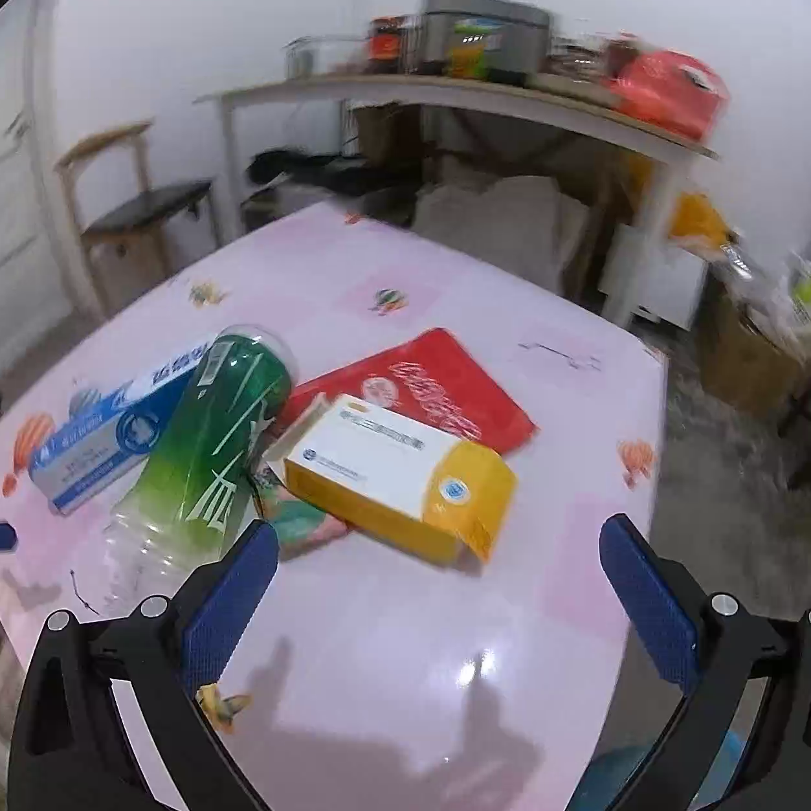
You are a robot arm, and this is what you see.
the yellow box breadth (m): 0.076
the yellow box longest dimension (m): 0.131
deeper object, the yellow box vs the red packet located at <427, 378>: red packet
